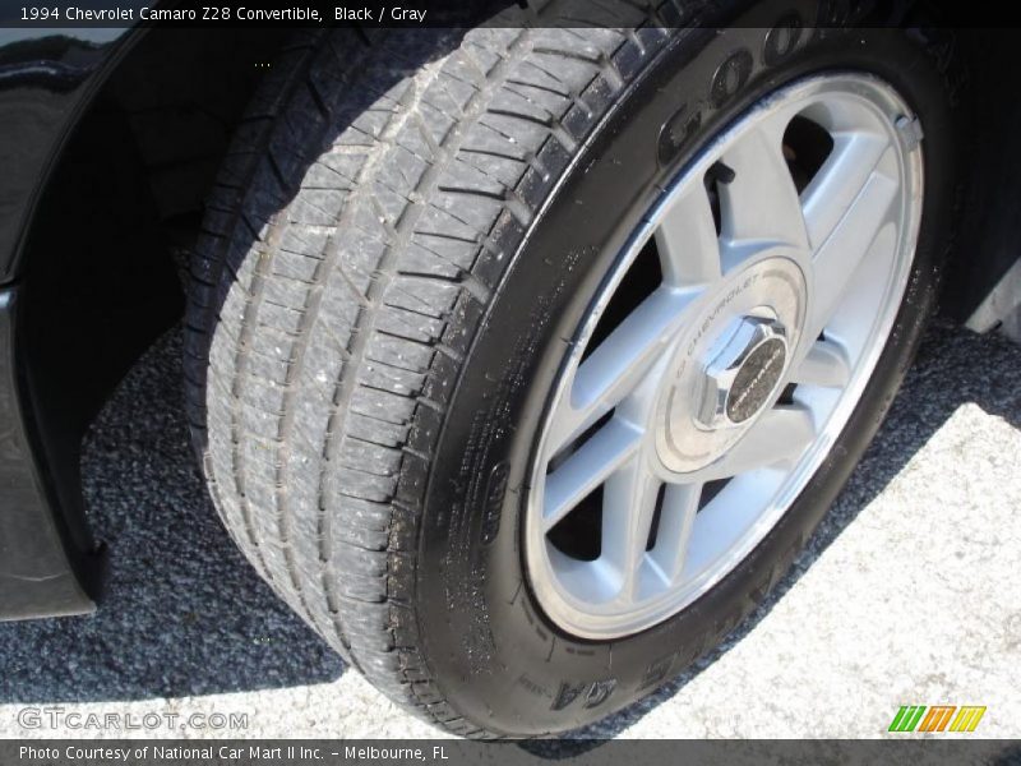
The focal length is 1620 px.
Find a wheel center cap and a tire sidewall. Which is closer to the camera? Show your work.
Wheel center cap: pixel (730, 363), depth ≈ 111.9 cm
Tire sidewall: pixel (531, 351), depth ≈ 96.7 cm
Comparison: 96.7 < 111.9
Closer: tire sidewall
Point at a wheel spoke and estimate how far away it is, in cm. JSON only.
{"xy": [848, 248], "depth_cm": 119.6}
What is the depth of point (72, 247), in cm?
114.5
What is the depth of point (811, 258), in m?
1.161
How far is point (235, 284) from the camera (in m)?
1.006
